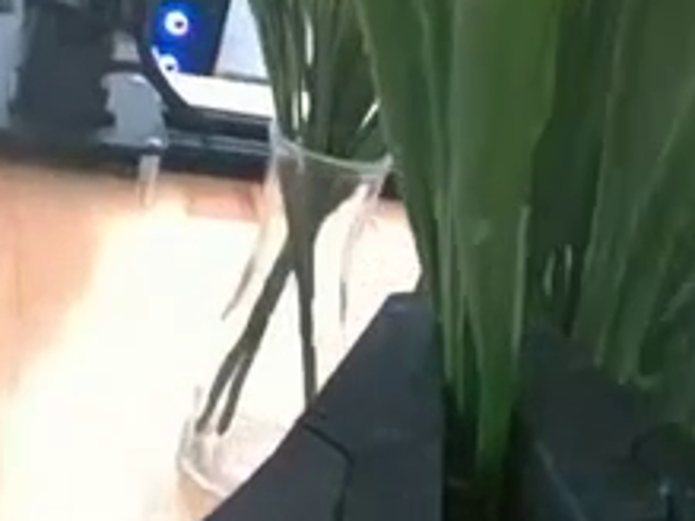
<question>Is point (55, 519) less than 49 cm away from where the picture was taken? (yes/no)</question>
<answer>Yes.</answer>
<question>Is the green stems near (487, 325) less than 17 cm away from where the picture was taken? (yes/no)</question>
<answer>Yes.</answer>
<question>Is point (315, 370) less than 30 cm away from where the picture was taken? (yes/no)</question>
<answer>No.</answer>
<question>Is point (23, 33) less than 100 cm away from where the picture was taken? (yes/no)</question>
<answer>Yes.</answer>
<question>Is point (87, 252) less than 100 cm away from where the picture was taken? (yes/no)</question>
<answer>Yes.</answer>
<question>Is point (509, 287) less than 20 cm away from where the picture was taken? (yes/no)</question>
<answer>Yes.</answer>
